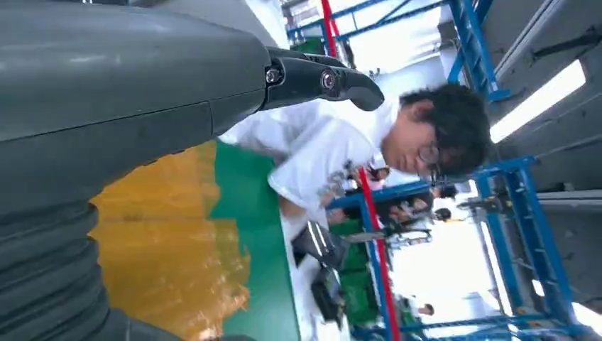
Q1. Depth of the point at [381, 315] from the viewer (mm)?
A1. Estimated at 2266 millimeters.

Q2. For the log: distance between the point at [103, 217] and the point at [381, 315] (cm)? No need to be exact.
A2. Just about 234 centimeters.

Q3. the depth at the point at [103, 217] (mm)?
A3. 314 millimeters.

